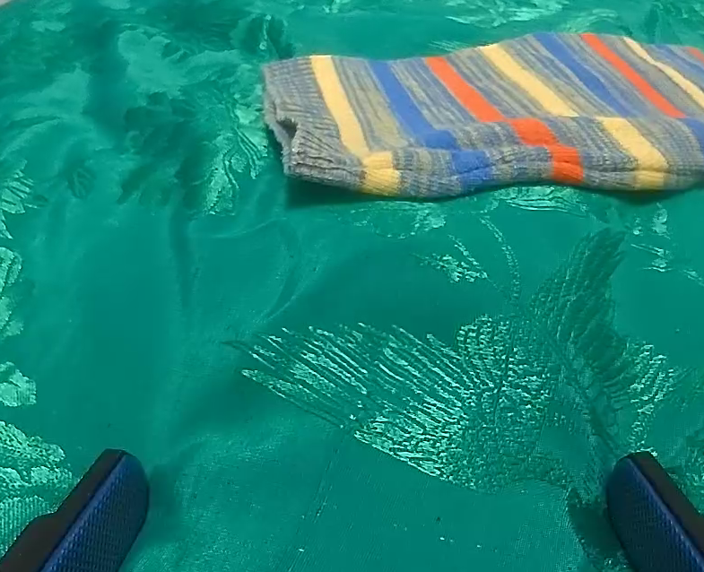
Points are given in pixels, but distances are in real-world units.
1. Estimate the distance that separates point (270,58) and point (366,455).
about 0.208 meters
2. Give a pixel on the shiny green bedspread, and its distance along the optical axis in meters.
(114,263), 0.144 meters
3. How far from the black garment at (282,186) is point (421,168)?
no black garment visible
